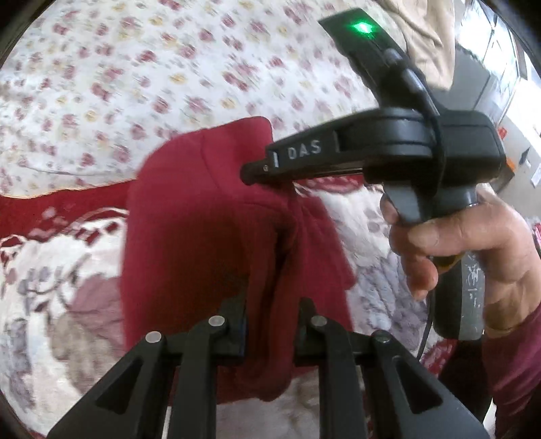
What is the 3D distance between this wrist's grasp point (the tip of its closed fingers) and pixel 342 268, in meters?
0.115

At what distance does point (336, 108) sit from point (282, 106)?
5.51 inches

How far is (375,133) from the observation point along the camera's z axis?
2.52 inches

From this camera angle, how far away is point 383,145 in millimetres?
64

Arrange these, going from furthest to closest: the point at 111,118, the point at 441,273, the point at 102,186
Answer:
the point at 102,186, the point at 111,118, the point at 441,273

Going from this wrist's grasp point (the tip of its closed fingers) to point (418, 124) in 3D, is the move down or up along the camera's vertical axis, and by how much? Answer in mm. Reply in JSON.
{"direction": "up", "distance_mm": 73}

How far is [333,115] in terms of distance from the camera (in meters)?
0.400

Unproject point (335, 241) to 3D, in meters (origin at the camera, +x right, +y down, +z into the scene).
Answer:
(0.082, 0.018, 0.240)

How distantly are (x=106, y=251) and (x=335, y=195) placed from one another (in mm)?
355

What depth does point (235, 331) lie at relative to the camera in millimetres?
74

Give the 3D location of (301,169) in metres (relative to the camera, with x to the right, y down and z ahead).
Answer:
(0.015, -0.026, 0.090)

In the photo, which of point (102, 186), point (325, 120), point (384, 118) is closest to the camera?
point (384, 118)

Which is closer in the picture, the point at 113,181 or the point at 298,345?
the point at 298,345

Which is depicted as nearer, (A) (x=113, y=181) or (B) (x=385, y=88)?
(B) (x=385, y=88)

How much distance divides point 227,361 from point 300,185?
12.17 inches

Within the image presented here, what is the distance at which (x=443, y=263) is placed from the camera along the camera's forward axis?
8.8 cm

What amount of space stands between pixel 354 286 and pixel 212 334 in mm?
190

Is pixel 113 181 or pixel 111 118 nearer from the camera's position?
pixel 111 118

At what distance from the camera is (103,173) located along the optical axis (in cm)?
28.3

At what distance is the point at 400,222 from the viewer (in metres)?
0.099

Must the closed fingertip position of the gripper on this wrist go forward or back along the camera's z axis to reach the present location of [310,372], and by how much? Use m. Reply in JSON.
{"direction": "forward", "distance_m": 0.021}

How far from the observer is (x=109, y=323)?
143mm

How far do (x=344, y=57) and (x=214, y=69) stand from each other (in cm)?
33.8

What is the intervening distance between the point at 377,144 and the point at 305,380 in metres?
0.189

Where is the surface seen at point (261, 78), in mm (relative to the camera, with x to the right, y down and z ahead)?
(-11, -286, 327)

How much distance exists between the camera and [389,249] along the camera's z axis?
0.876ft

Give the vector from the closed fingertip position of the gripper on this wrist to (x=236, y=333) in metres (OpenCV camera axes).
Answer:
(-0.012, 0.007, -0.058)
